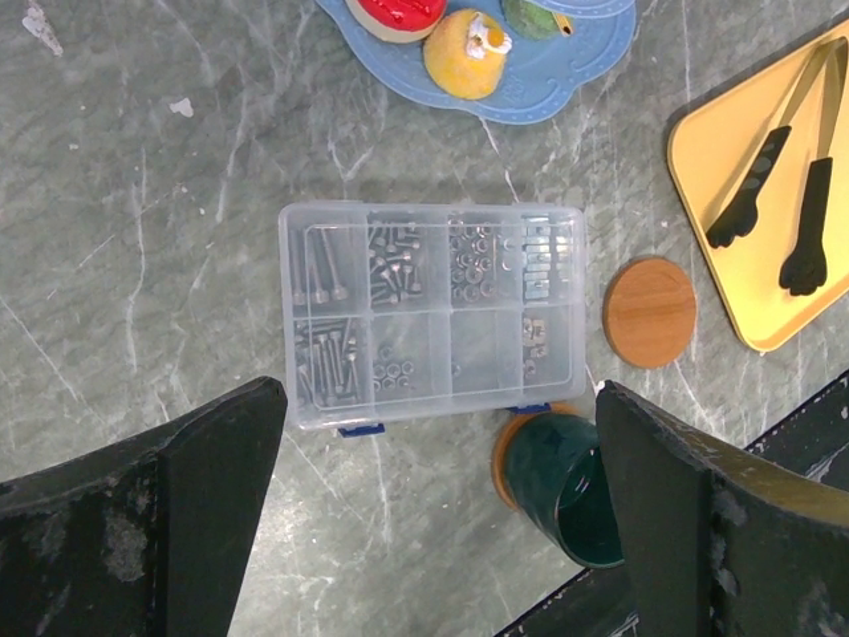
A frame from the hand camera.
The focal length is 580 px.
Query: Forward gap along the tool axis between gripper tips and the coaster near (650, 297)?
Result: 23.1 centimeters
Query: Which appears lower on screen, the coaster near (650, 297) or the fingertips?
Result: the fingertips
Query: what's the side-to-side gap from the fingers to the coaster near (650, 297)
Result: right: 15.9 centimeters
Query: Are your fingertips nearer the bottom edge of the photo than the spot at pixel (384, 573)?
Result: no
